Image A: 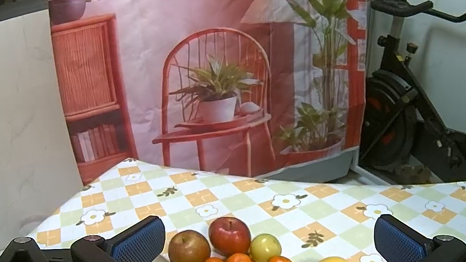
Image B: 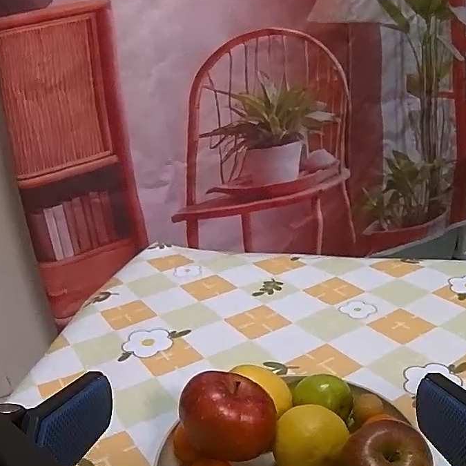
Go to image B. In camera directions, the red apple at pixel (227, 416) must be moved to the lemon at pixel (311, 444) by 2.2 in right, 0.8 in down and 0.1 in forward.
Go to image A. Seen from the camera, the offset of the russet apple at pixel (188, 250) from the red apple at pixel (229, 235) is 2.3 in left, 0.6 in down and 1.3 in back.
